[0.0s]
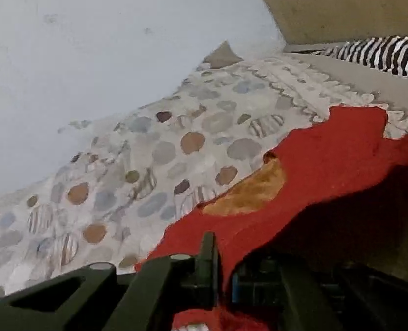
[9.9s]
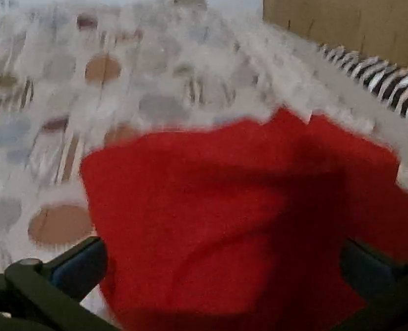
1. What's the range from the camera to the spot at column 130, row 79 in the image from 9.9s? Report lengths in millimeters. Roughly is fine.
527 millimeters.
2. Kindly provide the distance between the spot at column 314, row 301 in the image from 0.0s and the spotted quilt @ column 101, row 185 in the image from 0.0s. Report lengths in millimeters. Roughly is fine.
770 millimeters.
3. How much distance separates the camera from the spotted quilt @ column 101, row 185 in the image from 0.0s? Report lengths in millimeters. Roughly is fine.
805 millimeters.
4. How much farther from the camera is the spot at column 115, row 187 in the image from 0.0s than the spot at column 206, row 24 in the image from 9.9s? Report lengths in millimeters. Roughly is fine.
107 millimeters.
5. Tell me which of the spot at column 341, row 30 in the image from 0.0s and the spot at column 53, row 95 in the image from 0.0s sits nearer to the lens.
The spot at column 341, row 30 in the image from 0.0s.
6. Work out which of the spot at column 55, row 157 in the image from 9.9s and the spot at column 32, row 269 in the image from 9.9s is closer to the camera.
The spot at column 32, row 269 in the image from 9.9s.
